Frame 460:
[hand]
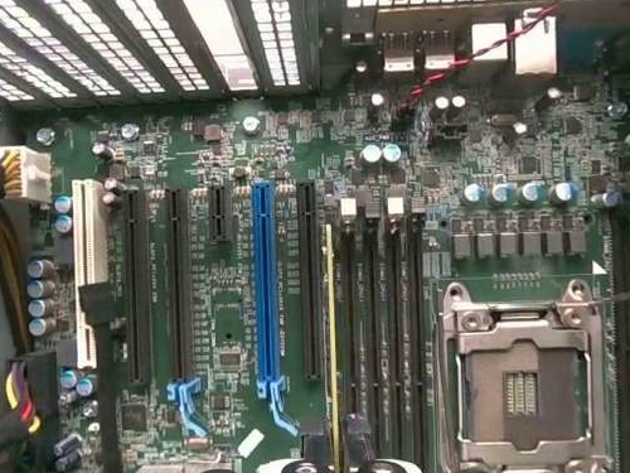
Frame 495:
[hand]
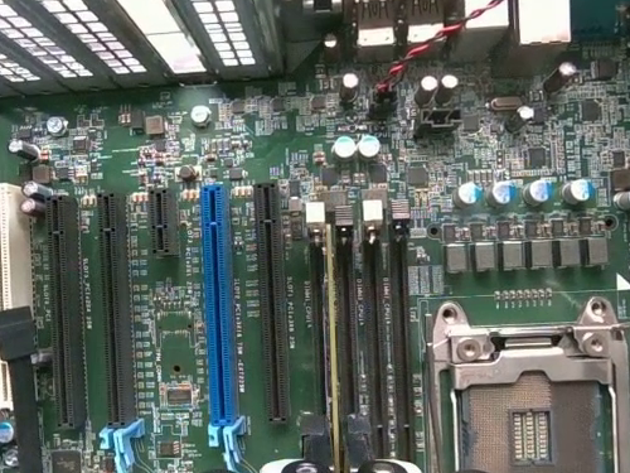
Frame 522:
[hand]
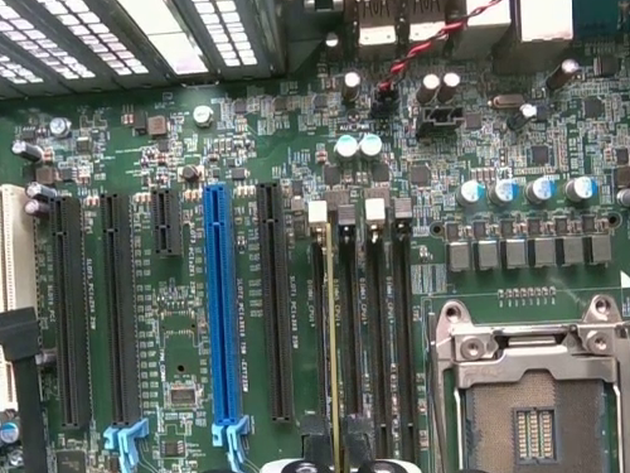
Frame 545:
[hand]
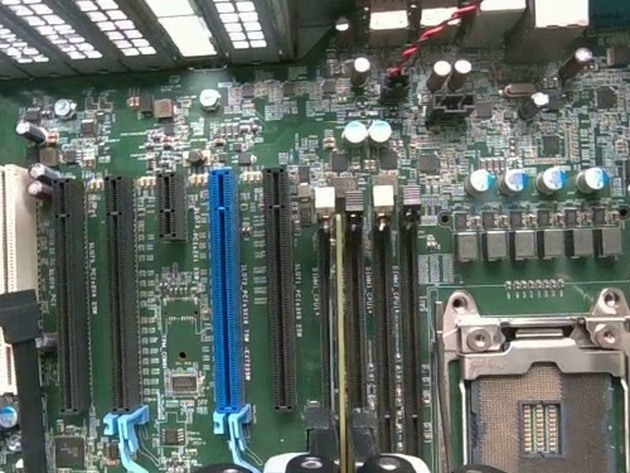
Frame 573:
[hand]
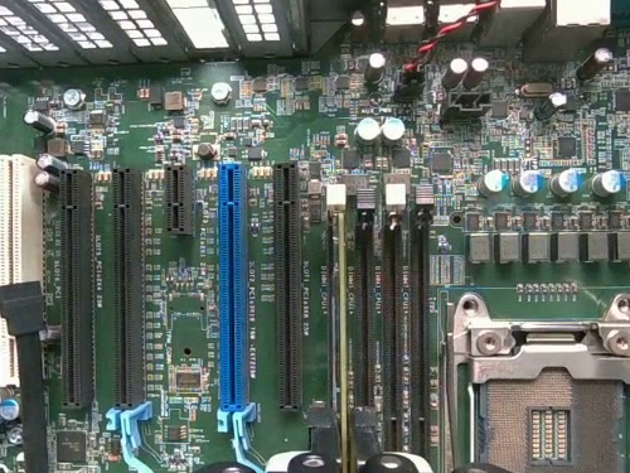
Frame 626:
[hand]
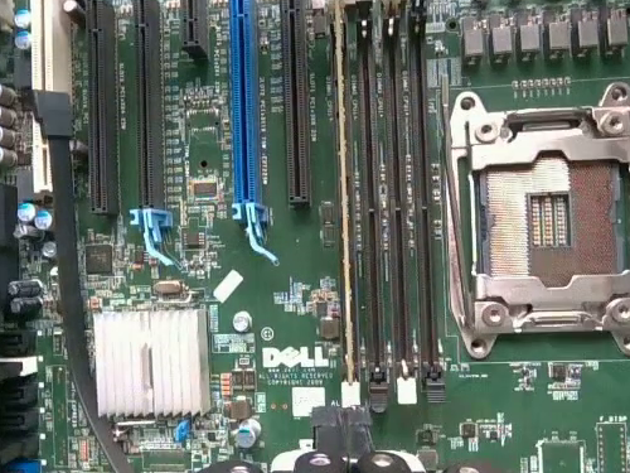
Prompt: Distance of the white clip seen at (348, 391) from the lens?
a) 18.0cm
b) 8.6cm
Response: a

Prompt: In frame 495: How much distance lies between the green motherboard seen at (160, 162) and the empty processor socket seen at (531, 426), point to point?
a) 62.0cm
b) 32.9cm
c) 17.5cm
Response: c

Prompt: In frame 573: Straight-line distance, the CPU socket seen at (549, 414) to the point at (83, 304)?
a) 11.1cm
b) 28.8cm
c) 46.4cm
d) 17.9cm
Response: d

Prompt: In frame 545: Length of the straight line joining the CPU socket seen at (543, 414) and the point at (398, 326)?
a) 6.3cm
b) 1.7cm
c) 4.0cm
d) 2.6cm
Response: a

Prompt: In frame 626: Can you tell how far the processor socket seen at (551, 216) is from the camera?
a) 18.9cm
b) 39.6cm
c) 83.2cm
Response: a

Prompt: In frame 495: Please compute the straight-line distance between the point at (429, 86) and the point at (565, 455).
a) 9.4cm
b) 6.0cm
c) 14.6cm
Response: c

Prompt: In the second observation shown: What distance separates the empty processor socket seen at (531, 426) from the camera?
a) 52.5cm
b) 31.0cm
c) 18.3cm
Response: c

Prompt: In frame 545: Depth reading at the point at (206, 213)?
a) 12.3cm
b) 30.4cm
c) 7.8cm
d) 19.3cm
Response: d

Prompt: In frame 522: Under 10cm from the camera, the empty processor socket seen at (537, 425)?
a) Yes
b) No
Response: b

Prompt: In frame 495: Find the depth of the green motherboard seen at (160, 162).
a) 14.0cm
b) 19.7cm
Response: b

